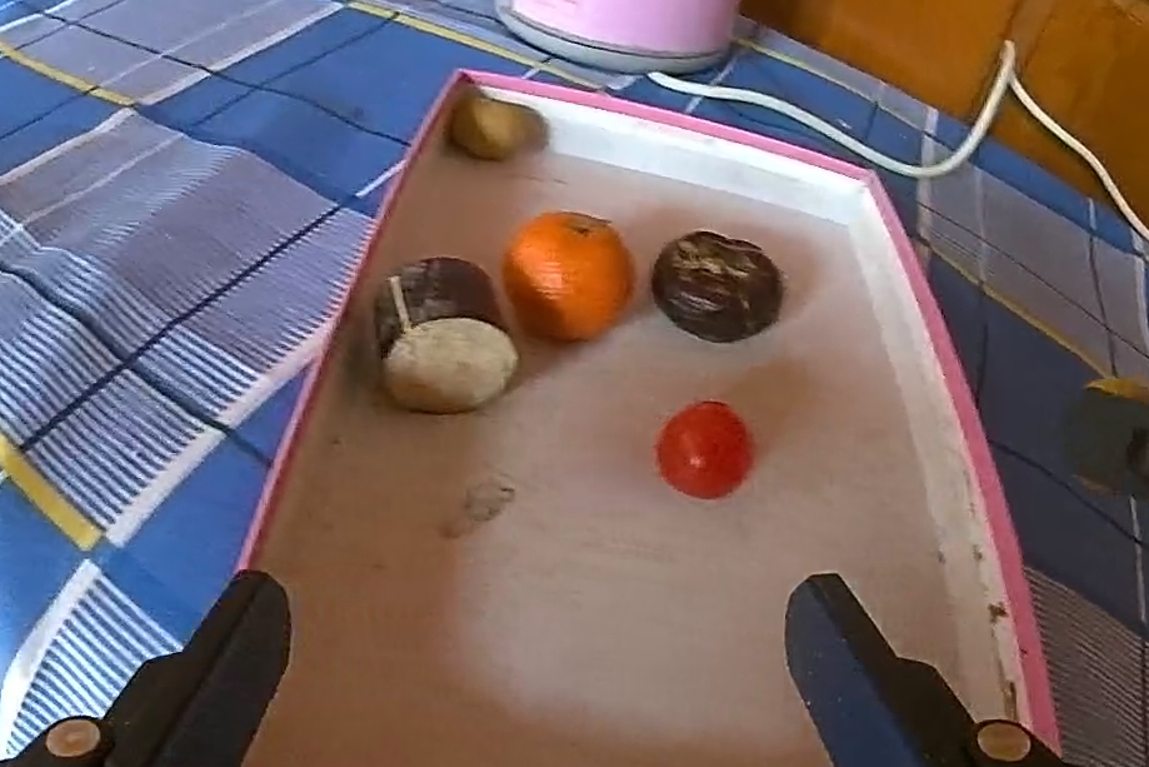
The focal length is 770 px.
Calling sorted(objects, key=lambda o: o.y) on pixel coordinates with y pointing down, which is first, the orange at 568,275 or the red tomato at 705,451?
The orange.
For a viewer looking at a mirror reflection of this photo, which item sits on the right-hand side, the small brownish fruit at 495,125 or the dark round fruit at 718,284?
The small brownish fruit.
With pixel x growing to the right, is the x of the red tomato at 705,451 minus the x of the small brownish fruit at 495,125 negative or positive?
Positive.
